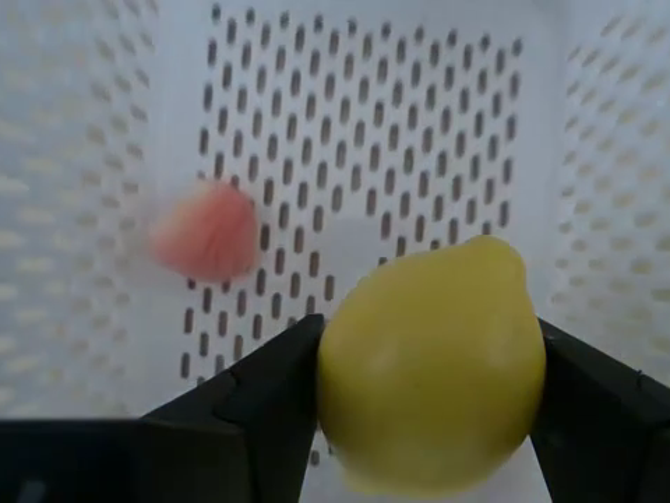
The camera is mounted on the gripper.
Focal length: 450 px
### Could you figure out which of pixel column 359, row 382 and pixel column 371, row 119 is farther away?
pixel column 371, row 119

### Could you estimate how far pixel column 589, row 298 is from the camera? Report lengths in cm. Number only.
12.4

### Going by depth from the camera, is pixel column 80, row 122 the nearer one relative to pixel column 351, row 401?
nope

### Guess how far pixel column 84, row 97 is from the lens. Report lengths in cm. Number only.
11.5

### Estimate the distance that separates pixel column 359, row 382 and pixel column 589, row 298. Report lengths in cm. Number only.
8.5

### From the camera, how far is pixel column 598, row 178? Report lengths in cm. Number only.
12.2

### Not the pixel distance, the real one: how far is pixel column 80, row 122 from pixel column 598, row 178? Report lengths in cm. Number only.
13.6

